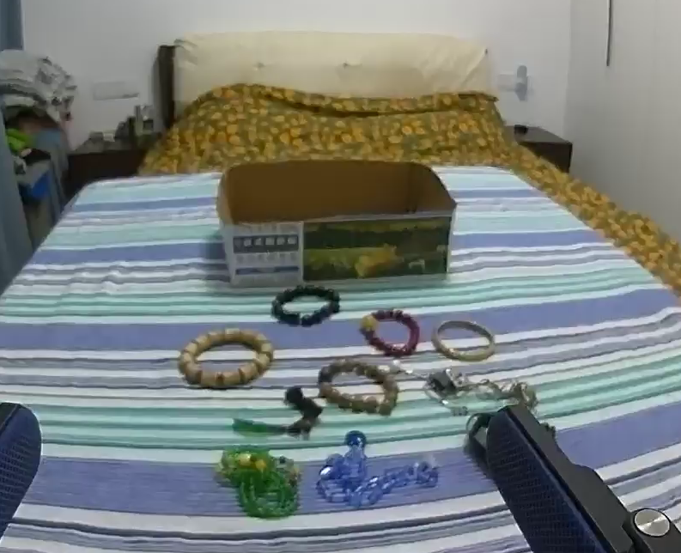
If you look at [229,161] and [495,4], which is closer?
[229,161]

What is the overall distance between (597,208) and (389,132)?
1.059 m

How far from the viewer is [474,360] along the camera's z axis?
507 millimetres

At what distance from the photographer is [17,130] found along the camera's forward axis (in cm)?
205.4

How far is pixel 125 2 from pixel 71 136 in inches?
31.73

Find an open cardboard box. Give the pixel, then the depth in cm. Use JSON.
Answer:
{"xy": [334, 221], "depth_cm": 60.4}

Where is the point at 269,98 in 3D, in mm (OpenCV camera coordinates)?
(-326, -848, 2410)

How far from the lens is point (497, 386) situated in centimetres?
46.8

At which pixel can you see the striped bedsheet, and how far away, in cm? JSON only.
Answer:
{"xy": [112, 513], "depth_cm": 31.9}

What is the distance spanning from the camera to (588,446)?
0.397 m

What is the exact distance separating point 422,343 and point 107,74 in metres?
2.605

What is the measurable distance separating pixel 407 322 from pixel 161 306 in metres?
0.272

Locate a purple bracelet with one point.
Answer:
(390, 333)

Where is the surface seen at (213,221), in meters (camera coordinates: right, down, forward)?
(-0.196, -0.086, 0.800)

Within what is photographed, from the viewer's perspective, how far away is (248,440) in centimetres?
40.0

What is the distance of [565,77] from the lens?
2927 mm

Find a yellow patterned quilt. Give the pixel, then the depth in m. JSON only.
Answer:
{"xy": [351, 126], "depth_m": 2.408}

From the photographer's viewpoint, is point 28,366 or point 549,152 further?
point 549,152

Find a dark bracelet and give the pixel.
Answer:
[310, 304]

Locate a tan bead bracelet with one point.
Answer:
(224, 357)

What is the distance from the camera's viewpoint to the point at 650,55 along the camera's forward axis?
2.152 meters

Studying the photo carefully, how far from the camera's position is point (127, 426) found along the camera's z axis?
0.401 m

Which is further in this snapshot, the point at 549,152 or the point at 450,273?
the point at 549,152
